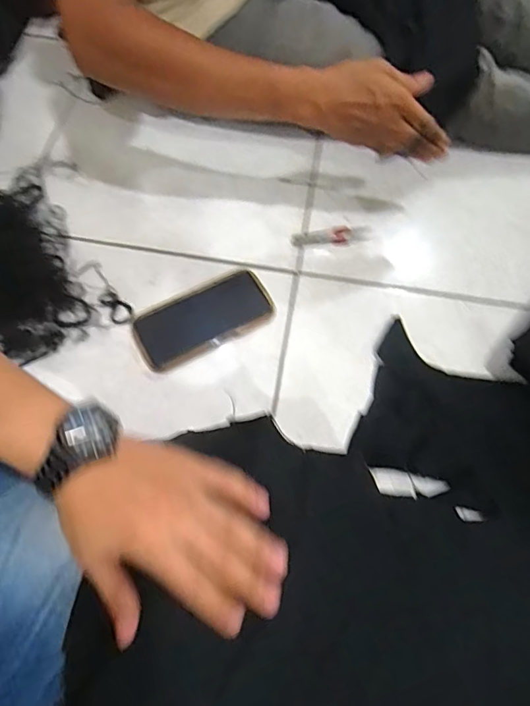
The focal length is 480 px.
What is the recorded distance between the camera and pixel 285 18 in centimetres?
60.8

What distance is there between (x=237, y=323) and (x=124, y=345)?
5.52 inches

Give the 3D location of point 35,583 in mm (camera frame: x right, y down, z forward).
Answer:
(-160, 161, 334)

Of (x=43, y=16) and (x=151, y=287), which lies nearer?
(x=151, y=287)

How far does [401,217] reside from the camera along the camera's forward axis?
672 mm

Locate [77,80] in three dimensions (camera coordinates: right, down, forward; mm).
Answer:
(-301, -438, 768)

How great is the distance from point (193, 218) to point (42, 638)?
0.51 meters

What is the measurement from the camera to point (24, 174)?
0.67m

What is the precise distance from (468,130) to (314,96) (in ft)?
1.04

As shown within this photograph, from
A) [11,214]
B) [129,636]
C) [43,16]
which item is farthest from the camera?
[43,16]

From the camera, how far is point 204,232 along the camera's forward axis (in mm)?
650

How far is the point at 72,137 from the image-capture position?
0.72m

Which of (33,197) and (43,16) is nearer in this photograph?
(33,197)

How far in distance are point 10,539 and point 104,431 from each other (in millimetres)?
112

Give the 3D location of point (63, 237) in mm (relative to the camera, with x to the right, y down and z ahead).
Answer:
(-271, -156, 644)

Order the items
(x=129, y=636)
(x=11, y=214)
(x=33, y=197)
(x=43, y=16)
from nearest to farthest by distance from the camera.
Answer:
(x=129, y=636)
(x=11, y=214)
(x=33, y=197)
(x=43, y=16)

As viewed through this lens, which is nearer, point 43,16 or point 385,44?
point 385,44

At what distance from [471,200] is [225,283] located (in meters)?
0.38

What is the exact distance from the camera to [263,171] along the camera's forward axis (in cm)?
69.5

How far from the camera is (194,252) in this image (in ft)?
2.10

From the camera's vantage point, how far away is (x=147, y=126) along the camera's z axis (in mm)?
723

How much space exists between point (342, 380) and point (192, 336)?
189 millimetres

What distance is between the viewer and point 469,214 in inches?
26.59
